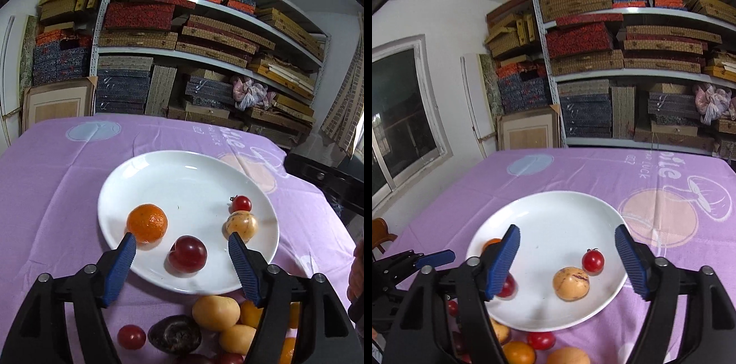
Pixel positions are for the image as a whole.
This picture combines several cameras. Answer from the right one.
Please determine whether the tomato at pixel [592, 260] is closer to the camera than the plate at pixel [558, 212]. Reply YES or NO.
YES.
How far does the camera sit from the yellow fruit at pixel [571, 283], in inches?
6.8in.
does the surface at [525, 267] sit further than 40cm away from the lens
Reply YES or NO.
NO.
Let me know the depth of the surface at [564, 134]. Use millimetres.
1383mm.
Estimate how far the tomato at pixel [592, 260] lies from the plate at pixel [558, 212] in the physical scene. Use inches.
5.3in.
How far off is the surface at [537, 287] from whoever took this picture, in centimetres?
20.8cm.
